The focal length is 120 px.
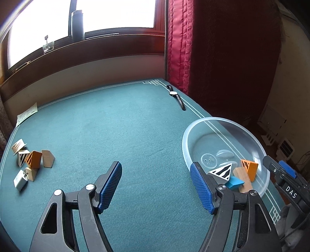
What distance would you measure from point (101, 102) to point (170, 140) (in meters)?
0.272

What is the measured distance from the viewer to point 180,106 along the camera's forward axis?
373mm

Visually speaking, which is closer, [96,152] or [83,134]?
[96,152]

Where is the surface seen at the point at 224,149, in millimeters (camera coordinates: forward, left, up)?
(252, -169, -44)

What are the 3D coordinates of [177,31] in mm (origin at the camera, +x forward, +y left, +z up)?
(354, -92, 407)

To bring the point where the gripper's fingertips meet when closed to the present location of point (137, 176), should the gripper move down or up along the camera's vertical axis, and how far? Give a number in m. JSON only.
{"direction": "down", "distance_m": 0.044}

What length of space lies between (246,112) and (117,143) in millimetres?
1061

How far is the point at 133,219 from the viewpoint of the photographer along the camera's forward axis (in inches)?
5.57

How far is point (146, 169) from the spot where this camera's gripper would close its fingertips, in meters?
0.087

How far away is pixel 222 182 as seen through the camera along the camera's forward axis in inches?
6.52

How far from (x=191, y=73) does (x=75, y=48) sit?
0.524m

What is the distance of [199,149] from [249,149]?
156 millimetres

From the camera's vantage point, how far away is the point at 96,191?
0.221ft

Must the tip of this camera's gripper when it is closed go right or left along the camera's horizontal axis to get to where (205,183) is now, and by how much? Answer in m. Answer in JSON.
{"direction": "right", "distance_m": 0.038}

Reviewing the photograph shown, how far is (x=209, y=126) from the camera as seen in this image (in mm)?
309

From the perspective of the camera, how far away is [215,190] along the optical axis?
0.069 metres

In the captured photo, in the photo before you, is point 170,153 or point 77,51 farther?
point 77,51

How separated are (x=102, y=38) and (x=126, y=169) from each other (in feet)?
1.817

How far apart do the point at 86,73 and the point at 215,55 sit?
22.53 inches

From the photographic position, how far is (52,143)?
0.741 ft

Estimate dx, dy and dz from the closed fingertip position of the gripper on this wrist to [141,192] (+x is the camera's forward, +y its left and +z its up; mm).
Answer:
(45, 21, -66)

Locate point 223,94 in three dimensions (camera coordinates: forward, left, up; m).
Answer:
(0.518, -0.351, 0.189)

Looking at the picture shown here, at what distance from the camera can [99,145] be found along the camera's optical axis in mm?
242

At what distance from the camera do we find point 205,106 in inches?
20.30

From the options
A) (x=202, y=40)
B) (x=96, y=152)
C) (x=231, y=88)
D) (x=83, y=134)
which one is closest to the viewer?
(x=96, y=152)

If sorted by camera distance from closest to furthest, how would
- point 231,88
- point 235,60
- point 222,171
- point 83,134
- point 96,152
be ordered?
point 222,171 → point 96,152 → point 83,134 → point 235,60 → point 231,88
